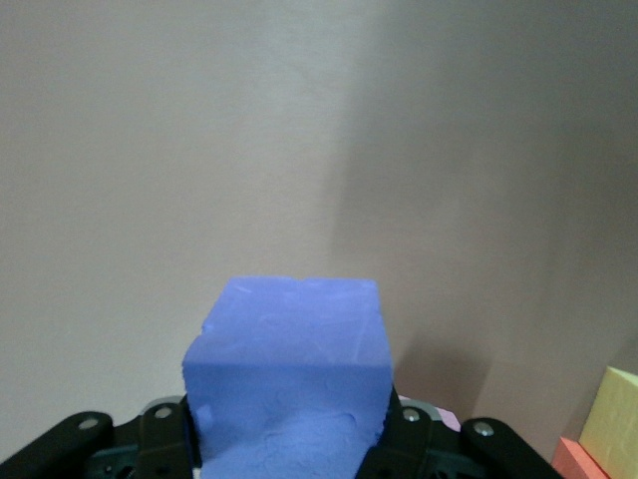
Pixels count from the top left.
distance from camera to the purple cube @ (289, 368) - 4 inches
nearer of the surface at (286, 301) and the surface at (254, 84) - the surface at (286, 301)
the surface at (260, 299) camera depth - 5 inches
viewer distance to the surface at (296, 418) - 4 inches
